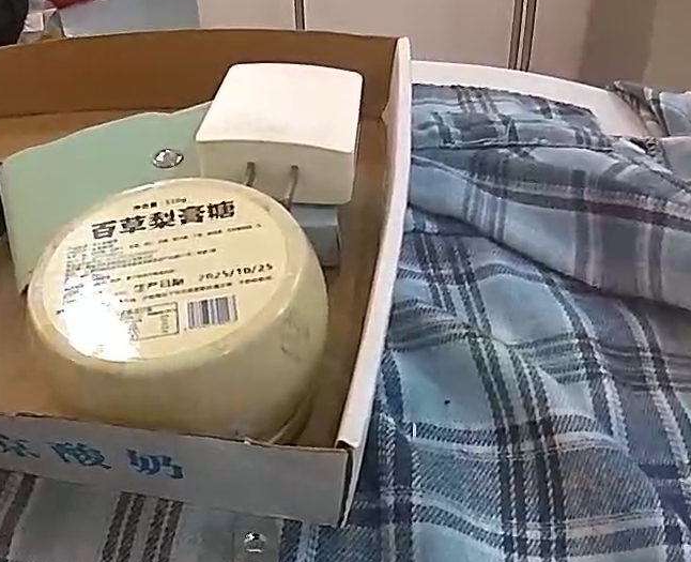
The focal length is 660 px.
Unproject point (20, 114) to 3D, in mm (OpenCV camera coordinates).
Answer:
(-147, -87, 281)

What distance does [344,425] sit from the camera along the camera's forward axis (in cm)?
12.5

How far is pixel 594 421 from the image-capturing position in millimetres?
161

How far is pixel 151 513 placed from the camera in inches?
5.91

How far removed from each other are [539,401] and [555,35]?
1.520 m

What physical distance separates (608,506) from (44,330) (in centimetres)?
13.8

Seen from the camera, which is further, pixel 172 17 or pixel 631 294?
pixel 172 17

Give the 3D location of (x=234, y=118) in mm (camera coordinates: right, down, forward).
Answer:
(-31, -50, 192)

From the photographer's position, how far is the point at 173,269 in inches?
5.64

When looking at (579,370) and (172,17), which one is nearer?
(579,370)

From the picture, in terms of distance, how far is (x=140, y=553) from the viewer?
14.2 centimetres

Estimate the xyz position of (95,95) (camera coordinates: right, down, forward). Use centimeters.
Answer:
(-10.6, -8.8, 27.4)

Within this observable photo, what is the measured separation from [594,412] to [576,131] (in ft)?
0.443

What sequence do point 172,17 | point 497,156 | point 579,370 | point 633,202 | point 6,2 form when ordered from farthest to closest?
1. point 172,17
2. point 6,2
3. point 497,156
4. point 633,202
5. point 579,370

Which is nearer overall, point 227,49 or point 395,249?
point 395,249

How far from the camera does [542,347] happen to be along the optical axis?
19.4 cm

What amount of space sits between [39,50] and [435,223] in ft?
0.606

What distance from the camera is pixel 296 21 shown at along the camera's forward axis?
1.524m

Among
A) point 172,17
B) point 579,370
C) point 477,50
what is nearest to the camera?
point 579,370

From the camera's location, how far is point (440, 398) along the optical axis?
7.08 inches

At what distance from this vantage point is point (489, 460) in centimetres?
16.7

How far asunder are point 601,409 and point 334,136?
0.353 ft
